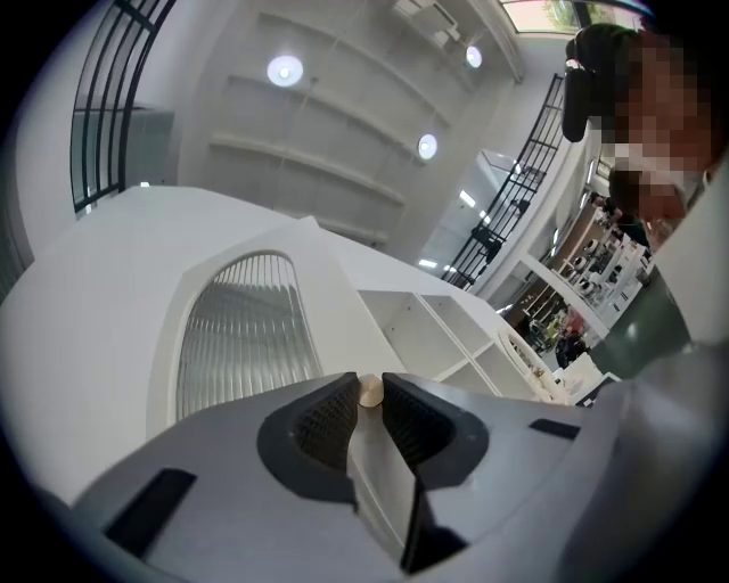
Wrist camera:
Question: Compute the depth of the spot at (492,187) in camera coordinates. Give it in m. No need to be exact.
Answer: 4.4

Question: The small pale door knob: less than 0.06 metres from camera? Reply YES or NO. Answer none if you can't see it.
Answer: NO

